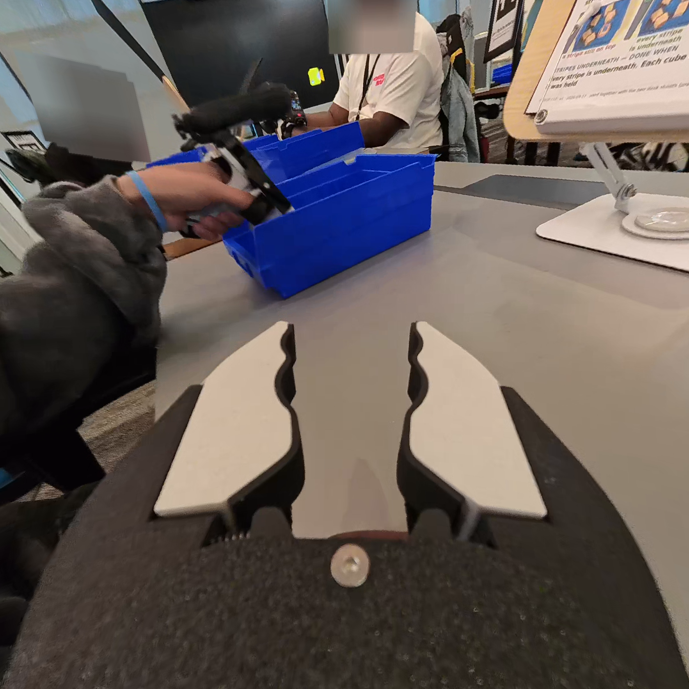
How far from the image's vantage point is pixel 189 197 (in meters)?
0.35

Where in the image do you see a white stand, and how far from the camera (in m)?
(636, 233), 0.336 m

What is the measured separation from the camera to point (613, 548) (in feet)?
0.17

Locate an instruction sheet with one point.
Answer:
[644,42]

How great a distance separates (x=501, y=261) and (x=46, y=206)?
46.7 cm

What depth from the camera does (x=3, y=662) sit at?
0.19 m

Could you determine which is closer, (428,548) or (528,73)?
(428,548)

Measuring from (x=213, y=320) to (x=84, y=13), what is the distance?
521.3cm

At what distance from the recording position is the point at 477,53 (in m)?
2.05

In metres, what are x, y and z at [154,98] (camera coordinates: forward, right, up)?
(3.865, -2.251, 2.928)

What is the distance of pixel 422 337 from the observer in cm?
11.3

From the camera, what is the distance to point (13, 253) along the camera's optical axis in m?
3.82

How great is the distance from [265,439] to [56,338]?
1.222 feet

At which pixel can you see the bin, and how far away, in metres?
[336, 233], 0.416 metres

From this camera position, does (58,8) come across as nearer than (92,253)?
No

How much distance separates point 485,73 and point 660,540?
2836mm

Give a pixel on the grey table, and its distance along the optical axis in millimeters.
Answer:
(506, 358), 252 millimeters

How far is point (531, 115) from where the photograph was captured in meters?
0.34

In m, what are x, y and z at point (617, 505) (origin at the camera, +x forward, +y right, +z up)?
(0.157, 0.142, -0.084)

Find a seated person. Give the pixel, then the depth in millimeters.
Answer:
(389,95), 1135 millimeters

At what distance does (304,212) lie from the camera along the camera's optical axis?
37.8 centimetres

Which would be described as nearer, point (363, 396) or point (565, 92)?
point (363, 396)
